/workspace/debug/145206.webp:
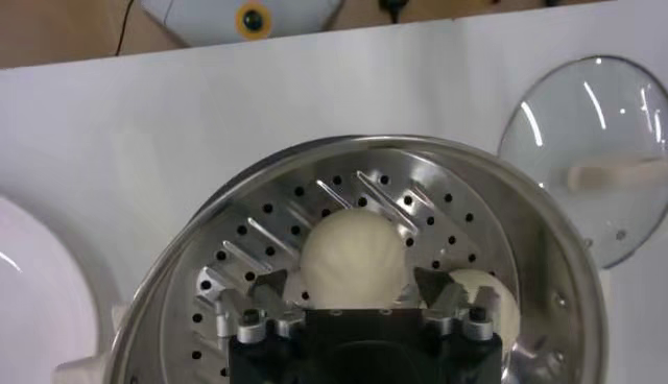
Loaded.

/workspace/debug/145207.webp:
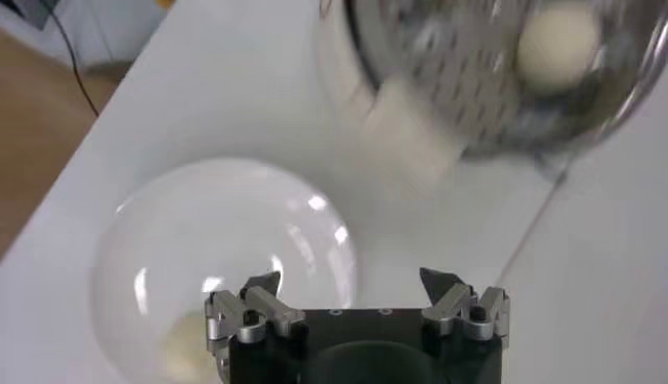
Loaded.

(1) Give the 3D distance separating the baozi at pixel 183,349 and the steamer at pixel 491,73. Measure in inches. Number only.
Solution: 18.4
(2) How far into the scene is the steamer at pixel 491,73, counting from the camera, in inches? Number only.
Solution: 13.4
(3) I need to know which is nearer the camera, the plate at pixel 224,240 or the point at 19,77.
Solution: plate at pixel 224,240
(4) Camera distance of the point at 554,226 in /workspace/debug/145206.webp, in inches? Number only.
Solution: 8.0
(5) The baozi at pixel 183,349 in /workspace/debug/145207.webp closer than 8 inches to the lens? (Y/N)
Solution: N
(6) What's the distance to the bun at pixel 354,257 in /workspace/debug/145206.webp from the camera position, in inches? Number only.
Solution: 9.2
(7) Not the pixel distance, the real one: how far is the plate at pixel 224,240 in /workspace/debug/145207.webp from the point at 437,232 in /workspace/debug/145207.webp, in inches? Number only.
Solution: 11.9
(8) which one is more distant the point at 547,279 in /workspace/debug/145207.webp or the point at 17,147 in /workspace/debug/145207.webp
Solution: point at 17,147 in /workspace/debug/145207.webp
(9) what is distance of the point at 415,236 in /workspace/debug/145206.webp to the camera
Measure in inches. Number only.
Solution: 10.4
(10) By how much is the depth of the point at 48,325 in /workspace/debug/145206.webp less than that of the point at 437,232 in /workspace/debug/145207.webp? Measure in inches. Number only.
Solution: 6.5
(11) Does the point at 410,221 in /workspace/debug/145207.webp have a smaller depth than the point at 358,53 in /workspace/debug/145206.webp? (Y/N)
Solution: N
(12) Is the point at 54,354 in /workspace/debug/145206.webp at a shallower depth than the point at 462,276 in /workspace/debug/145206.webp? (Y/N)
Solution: N
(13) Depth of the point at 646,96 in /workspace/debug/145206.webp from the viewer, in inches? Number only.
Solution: 18.6
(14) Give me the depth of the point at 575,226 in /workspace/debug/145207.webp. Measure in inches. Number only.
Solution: 21.6
